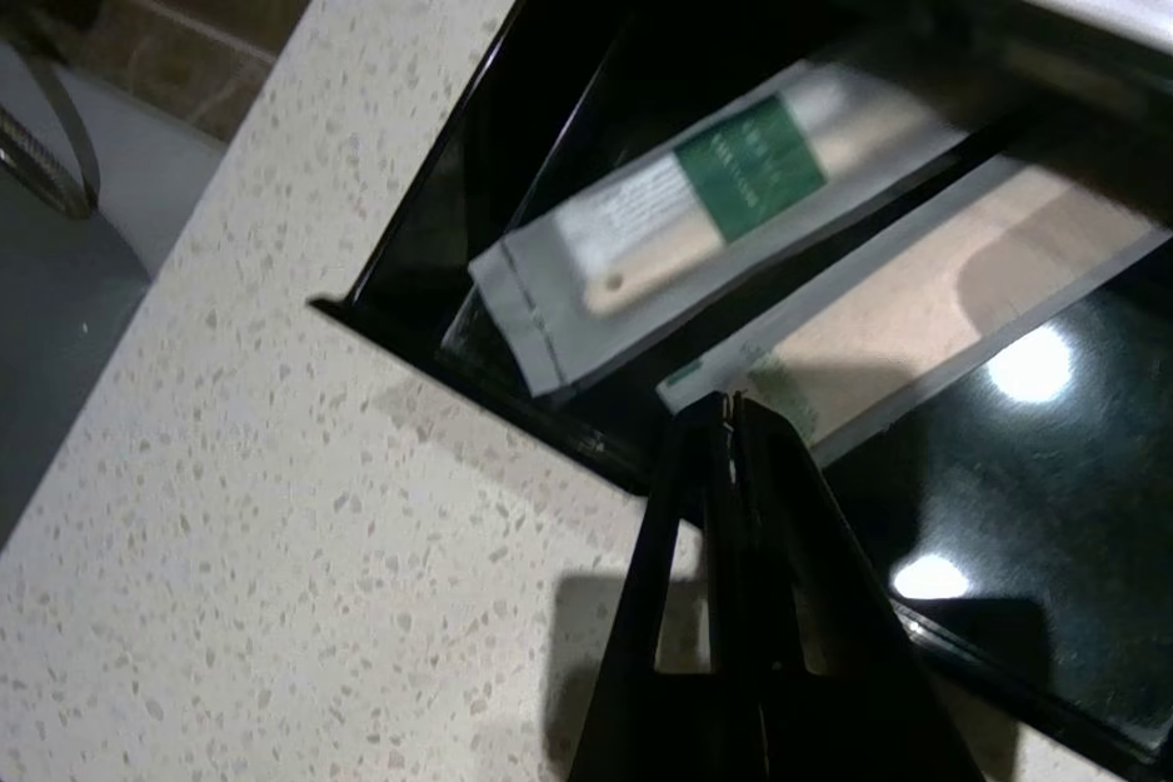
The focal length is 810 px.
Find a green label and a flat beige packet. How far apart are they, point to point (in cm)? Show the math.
Green label: pixel (753, 168), depth ≈ 18.8 cm
Flat beige packet: pixel (944, 302), depth ≈ 18.4 cm
Difference in the image plane ≈ 5.4 cm
Depth difference = 18.8 − 18.4 = 0.4 cm
Distance = √(difference in the image plane² + depth difference²) = √(5.4² + 0.4²) = 5.4 cm
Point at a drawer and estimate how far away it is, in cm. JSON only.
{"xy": [1118, 499], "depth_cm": 18.7}
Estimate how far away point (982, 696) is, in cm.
18.4
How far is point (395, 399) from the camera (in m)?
0.23
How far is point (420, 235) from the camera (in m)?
0.19
